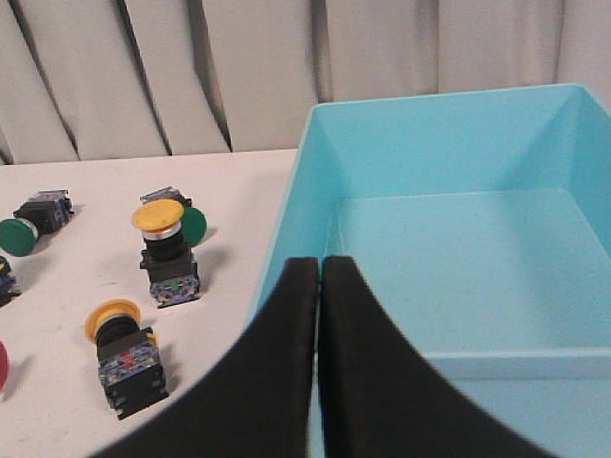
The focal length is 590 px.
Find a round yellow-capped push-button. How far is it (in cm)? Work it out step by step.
Position in the image: (156, 215)
Endpoints: (132, 223), (182, 207)
Apparent size = √((182 - 132)² + (223 - 207)²) = 52 px
True size ≈ 3.8 cm
Depth = focal length × true size / apparent size = 590 × 3.8 / 52 = 43.1 cm
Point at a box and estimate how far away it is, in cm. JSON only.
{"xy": [514, 230], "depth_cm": 50.3}
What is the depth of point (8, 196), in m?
0.68
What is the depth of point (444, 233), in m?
0.51
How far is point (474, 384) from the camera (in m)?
0.26
